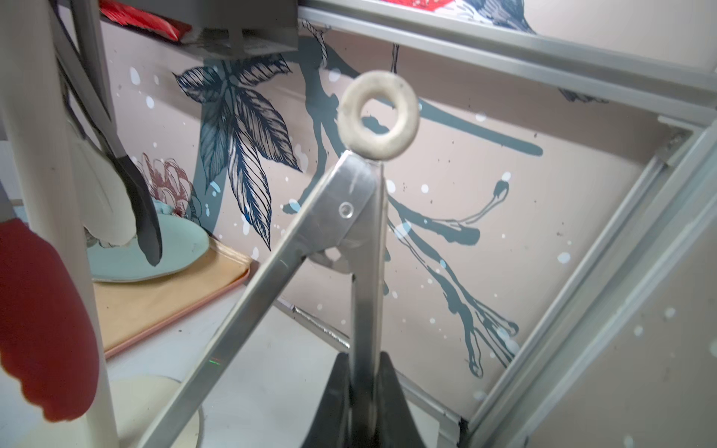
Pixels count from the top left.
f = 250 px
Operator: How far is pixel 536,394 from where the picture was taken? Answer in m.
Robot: 0.290 m
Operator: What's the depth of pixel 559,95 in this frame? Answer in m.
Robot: 0.259 m
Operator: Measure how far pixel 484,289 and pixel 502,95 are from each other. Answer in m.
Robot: 0.232 m
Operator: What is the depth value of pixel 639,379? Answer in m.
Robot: 0.196 m
